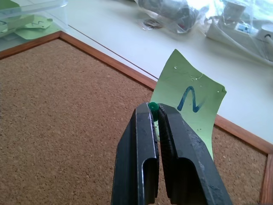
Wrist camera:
closer one? the surface at (49, 180) / the green note @ (190, 100)
A) the green note @ (190, 100)
B) the surface at (49, 180)
-> A) the green note @ (190, 100)
Tell me if the surface at (210, 118) is nearer to the camera than 200 millimetres.
A) Yes
B) No
-> A) Yes
How far apart are the green note @ (190, 100) and the surface at (217, 149) in real space, point to point?
A) 194 millimetres
B) 137 millimetres
C) 96 millimetres
D) 68 millimetres
-> C) 96 millimetres
